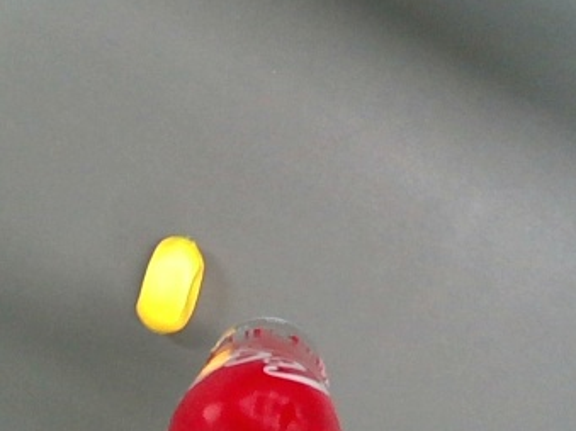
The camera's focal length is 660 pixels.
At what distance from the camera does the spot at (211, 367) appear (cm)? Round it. 18 cm
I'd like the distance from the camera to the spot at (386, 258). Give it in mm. 568 mm
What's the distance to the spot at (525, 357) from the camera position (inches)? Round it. 22 in
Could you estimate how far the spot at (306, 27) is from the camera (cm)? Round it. 57 cm
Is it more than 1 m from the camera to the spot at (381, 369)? No
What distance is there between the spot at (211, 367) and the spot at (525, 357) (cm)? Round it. 46 cm
